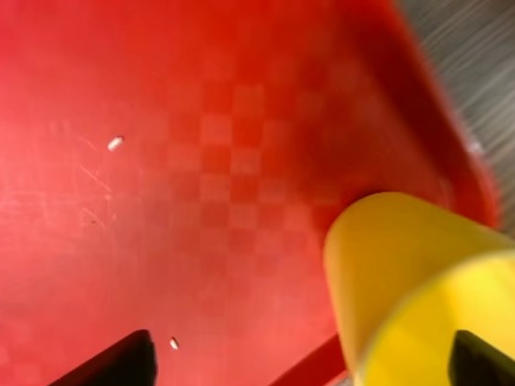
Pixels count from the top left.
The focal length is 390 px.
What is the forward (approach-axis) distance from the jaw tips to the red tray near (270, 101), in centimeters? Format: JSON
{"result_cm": 9}
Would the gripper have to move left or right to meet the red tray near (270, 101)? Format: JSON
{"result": "left"}
